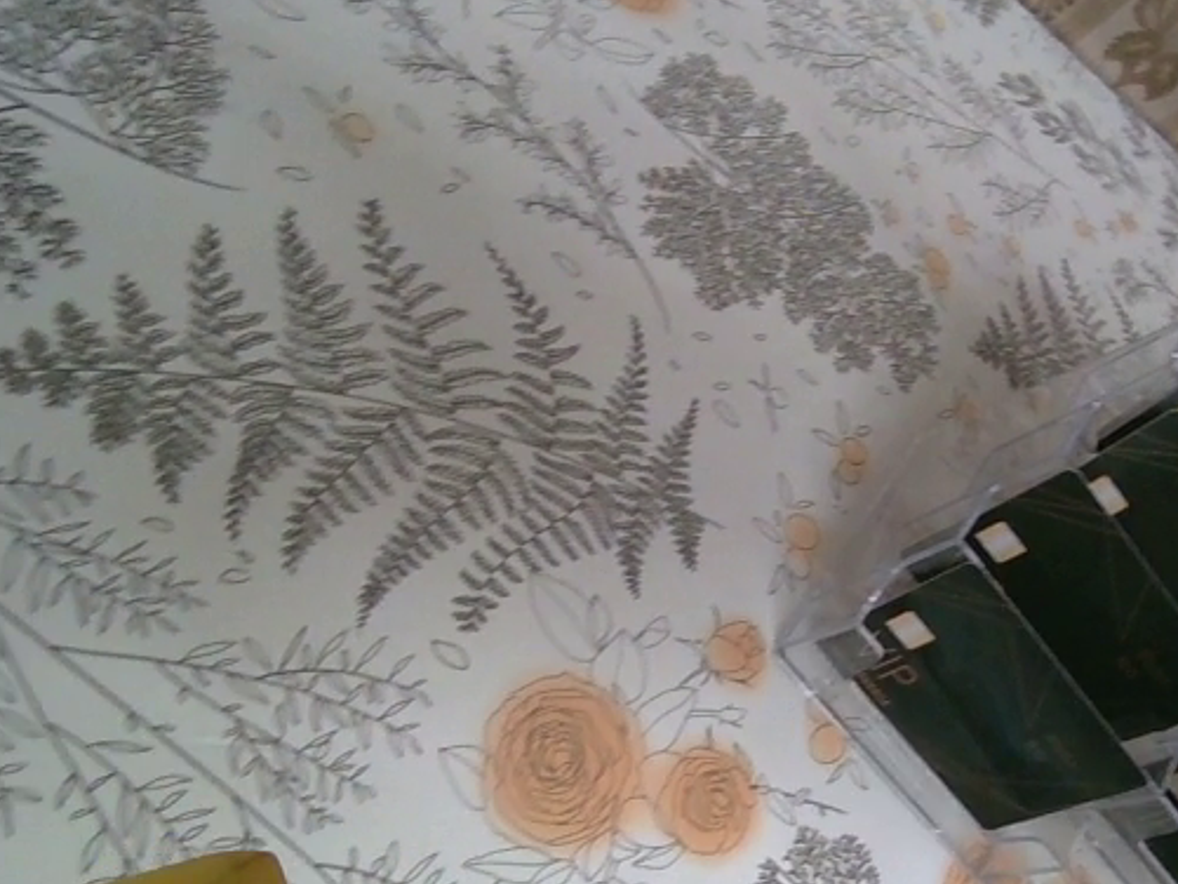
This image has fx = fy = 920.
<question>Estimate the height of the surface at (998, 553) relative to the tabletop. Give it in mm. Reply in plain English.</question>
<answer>It's 48 millimetres up.</answer>
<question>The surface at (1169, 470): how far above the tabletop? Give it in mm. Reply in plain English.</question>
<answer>Its height is 84 millimetres.</answer>
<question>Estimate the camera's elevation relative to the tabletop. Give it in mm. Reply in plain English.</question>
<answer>It's 203 millimetres up.</answer>
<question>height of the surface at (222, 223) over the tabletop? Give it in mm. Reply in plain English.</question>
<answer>It's 0 millimetres up.</answer>
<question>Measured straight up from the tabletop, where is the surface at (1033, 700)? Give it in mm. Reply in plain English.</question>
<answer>It's 44 millimetres up.</answer>
